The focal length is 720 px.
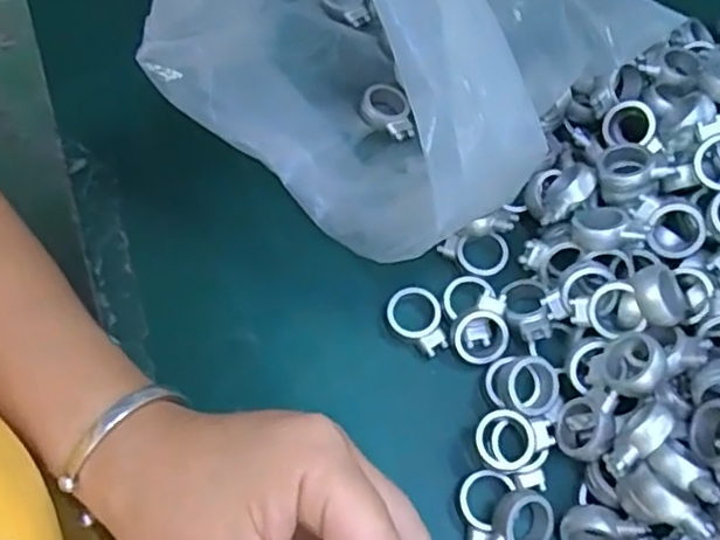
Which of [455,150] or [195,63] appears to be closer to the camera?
[455,150]

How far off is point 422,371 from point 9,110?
1.225 meters

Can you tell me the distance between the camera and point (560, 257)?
333 millimetres

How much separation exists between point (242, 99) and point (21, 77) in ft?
3.909

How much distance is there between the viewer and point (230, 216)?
366 millimetres

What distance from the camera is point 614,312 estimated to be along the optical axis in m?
0.316

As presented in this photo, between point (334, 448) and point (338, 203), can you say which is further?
point (338, 203)

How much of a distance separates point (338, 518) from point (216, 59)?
21.3cm

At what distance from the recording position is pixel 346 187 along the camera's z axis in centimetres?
35.3

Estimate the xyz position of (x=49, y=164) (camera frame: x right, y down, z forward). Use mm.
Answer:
(-518, -177, 1227)

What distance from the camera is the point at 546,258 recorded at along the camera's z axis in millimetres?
332

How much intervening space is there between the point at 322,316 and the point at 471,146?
123 millimetres

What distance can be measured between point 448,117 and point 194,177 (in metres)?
0.169

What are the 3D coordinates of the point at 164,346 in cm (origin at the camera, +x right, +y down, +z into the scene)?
(-9.2, 3.6, 34.5)

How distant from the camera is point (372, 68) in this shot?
0.382m

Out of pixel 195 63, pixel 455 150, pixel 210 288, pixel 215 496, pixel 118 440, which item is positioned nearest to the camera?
pixel 215 496

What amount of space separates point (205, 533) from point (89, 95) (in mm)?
293

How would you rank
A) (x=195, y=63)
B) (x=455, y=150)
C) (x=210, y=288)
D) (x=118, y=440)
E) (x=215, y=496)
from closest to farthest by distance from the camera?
(x=215, y=496)
(x=118, y=440)
(x=455, y=150)
(x=195, y=63)
(x=210, y=288)

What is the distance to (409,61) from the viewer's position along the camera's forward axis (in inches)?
9.74

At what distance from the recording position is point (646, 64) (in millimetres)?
350

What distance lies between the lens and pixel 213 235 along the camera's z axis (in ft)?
1.194

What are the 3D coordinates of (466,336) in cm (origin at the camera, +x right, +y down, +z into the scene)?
(5.0, 3.1, 33.3)

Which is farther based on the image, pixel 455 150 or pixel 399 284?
pixel 399 284
